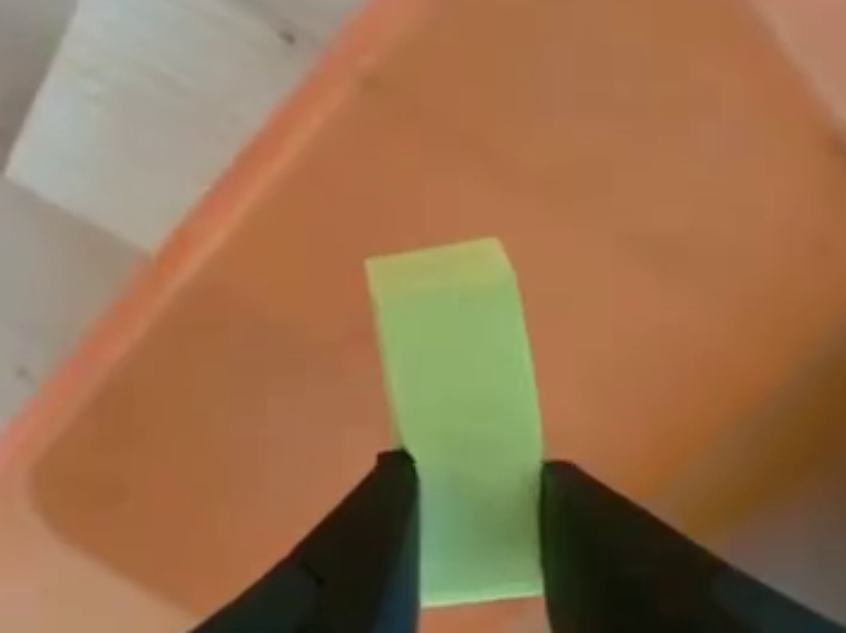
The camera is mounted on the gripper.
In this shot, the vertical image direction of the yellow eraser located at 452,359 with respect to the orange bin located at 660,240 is down.
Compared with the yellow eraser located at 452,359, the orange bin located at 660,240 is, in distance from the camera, farther.
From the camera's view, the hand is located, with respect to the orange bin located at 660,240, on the left.
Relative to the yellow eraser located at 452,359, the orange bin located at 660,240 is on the right in the image.
